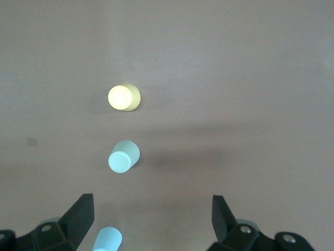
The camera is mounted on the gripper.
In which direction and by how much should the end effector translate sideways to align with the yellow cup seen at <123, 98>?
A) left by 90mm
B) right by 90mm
A) left by 90mm
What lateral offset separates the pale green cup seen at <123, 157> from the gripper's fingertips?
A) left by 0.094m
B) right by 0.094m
A) left by 0.094m
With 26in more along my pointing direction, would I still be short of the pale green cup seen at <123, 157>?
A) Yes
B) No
B) No
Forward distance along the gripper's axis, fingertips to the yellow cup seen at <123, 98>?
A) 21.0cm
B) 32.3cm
B) 32.3cm
